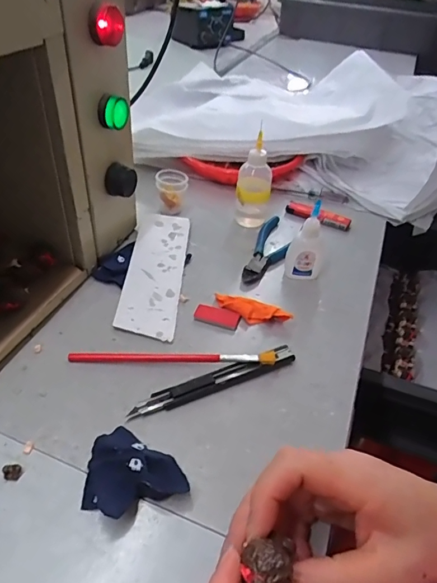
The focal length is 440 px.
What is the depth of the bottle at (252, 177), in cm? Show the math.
Edge pixels: (260, 127), (247, 228)
Physical size across the view ≈ 11.7 cm
Size in pixels = √((260 − 247)² + (228 − 127)²) = 102 px
Depth = focal length × physical size ÷ size in pixels = 440 × 11.7 ÷ 102 = 50.5 cm
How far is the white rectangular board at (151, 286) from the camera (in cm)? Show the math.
Edge pixels: (164, 215), (143, 336)
Physical size across the view ≈ 12.4 cm
Size in pixels = √((164 − 143)² + (336 − 215)²) = 123 px
Depth = focal length × physical size ÷ size in pixels = 440 × 12.4 ÷ 123 = 44.4 cm
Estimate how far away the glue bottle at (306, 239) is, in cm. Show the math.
Edge pixels: (316, 201), (311, 279)
Physical size across the view ≈ 7.7 cm
Size in pixels = √((316 − 311)² + (279 − 201)²) = 78 px
Depth = focal length × physical size ÷ size in pixels = 440 × 7.7 ÷ 78 = 43.4 cm
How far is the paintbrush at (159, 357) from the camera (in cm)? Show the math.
Edge pixels: (67, 356), (276, 356)
Physical size across the view ≈ 17.1 cm
Size in pixels = 276 − 67 = 209 px
Depth = focal length × physical size ÷ size in pixels = 440 × 17.1 ÷ 209 = 36.0 cm
